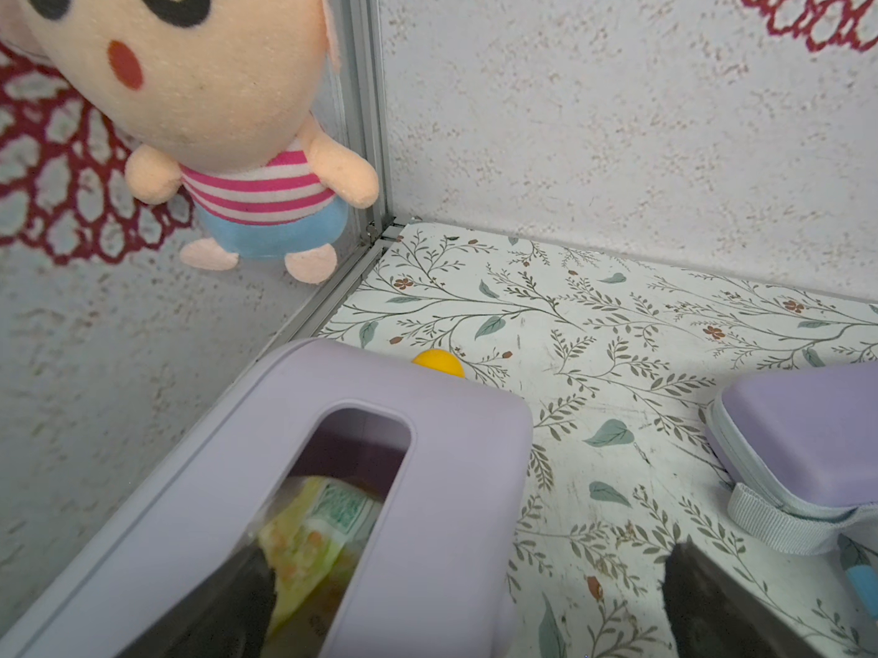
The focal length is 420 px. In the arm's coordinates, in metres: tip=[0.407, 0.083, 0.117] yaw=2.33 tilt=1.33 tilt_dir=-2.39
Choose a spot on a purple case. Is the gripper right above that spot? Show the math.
Purple case: at (874, 440)
Going straight down, the gripper lands at: (477, 590)
Gap right in the picture ≈ 0.193 m
Gap up in the picture ≈ 0.080 m
Picture right, in the arm's axes = (cos(yaw), sin(yaw)) = (cos(2.33), sin(2.33)) = (-0.688, 0.725)
Picture up, in the arm's axes = (-sin(yaw), cos(yaw)) = (-0.725, -0.688)
Move = gap right · picture right + gap up · picture up = 0.193 · (-0.688, 0.725) + 0.080 · (-0.725, -0.688) = (-0.191, 0.085) m
Goal = tip + move = (0.407, 0.083) + (-0.191, 0.085) = (0.216, 0.168) m
Length of the move = √((-0.191)² + 0.085²) = 0.209 m
Lined up (within 0.02 m)? 0.209 ≥ 0.02, so no
